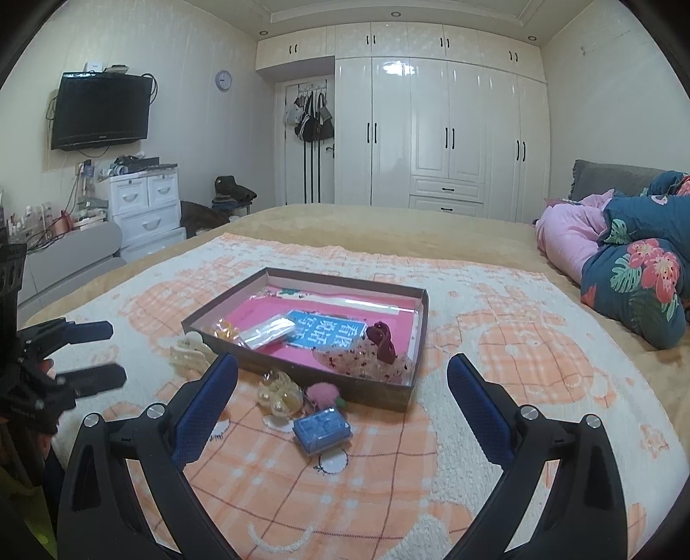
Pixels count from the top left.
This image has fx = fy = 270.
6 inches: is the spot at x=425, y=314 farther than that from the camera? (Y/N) Y
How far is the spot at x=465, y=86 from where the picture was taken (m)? 1.911
